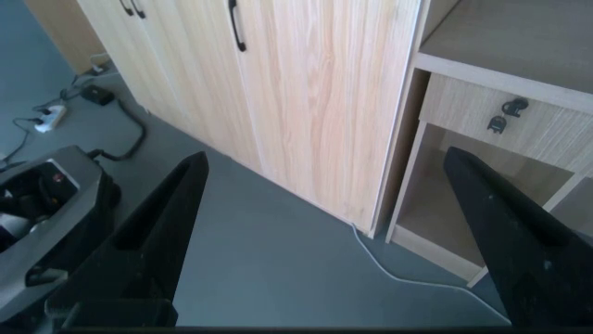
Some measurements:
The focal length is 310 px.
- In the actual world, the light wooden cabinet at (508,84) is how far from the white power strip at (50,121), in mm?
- 1699 mm.
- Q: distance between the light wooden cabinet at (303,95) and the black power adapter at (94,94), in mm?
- 1212 mm.
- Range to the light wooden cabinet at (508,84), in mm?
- 469 mm.
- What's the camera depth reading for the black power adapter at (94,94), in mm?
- 1419 mm.
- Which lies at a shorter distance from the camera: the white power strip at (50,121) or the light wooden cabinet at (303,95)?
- The light wooden cabinet.
